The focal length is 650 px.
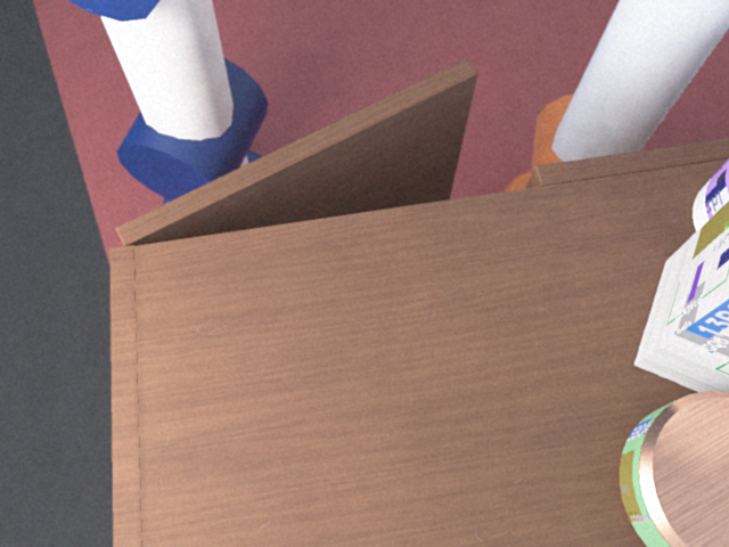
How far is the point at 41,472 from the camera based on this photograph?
1503mm

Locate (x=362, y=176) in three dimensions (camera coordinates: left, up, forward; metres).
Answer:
(0.001, 0.069, 0.459)

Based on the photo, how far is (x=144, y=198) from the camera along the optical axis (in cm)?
82.4

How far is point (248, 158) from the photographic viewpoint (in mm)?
805

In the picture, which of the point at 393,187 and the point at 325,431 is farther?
the point at 393,187

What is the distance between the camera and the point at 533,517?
1.045 ft

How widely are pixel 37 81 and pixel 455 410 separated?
200.0cm

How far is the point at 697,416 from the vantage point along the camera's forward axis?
30.2cm

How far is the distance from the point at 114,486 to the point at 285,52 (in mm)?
719

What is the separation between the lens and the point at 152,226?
0.383m

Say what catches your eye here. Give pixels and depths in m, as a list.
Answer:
- can [723, 476]: 0.292 m

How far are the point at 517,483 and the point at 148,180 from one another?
0.494 m

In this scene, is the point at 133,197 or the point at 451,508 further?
the point at 133,197

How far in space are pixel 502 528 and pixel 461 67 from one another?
0.280 m

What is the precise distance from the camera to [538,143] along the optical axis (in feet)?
2.221

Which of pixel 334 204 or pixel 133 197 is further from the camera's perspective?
pixel 133 197

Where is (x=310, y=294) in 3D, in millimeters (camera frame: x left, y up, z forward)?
(30, -12, 365)

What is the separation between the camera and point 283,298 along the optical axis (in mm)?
364
